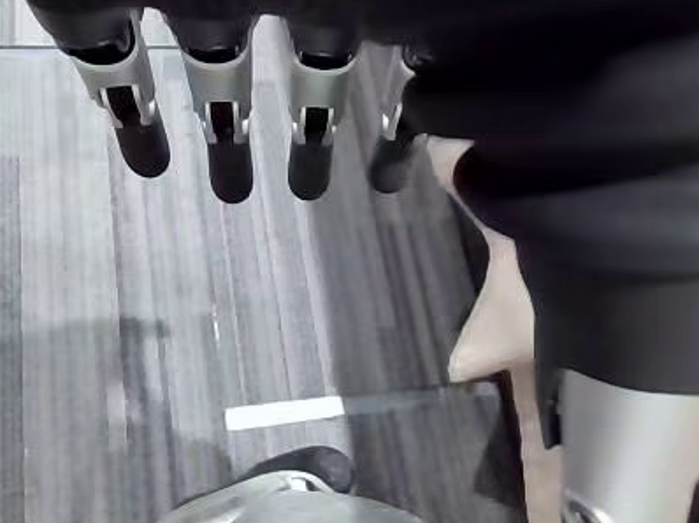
distance camera to the spot at pixel (564, 432) ... 0.088 m.
farther item, the spot at pixel (50, 422) vs the spot at pixel (662, 315) ... The spot at pixel (50, 422).
camera proximity the spot at pixel (668, 32) vs the spot at pixel (0, 167) ... The spot at pixel (668, 32).
